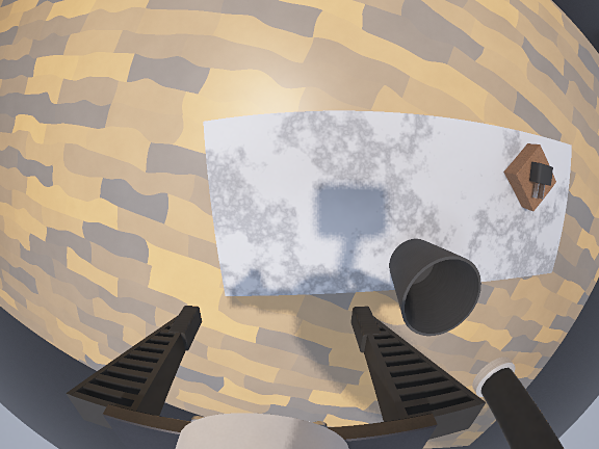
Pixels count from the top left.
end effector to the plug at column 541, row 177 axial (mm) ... 100
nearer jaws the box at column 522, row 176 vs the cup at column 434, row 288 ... cup
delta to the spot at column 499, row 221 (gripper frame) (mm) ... right: 278; up: 24; forward: 146
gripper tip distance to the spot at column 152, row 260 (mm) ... 237
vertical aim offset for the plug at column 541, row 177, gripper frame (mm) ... up: 92
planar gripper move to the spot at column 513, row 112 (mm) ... right: 284; up: 168
